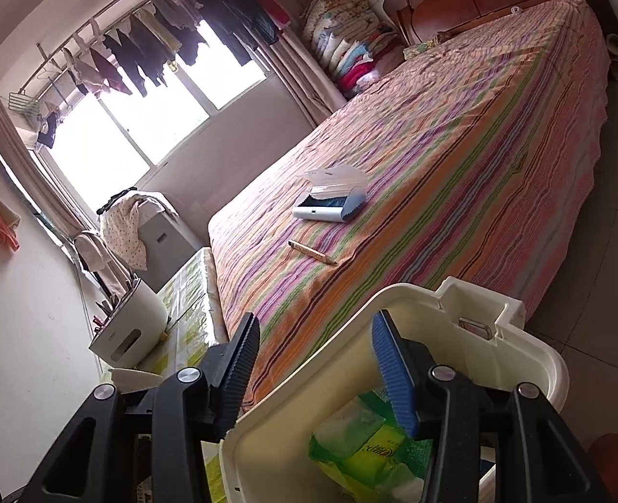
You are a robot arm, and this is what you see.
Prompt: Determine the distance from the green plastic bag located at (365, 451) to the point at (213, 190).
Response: It comes to 271.5 centimeters.

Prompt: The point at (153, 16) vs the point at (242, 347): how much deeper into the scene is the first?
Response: It's 142.6 centimeters farther away.

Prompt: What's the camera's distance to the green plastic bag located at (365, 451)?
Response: Depth: 20.6 centimeters.

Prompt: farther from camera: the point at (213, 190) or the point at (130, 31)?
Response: I think the point at (213, 190).

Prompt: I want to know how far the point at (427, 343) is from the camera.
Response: 23.6 centimeters.

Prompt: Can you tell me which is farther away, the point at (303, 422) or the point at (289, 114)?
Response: That's the point at (289, 114).

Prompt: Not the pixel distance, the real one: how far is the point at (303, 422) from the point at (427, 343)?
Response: approx 12.7 centimeters

